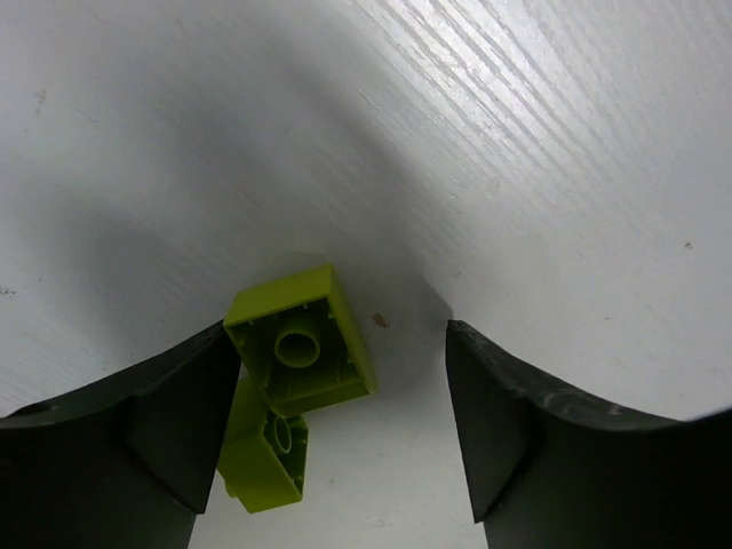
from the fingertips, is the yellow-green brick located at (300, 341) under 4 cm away Yes
